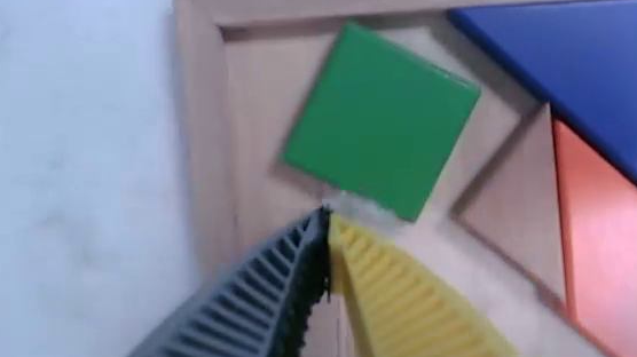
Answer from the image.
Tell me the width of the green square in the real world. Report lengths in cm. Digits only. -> 3.7
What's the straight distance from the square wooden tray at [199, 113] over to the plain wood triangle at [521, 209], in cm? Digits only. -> 8.1
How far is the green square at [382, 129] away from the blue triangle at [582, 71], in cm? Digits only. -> 4.9
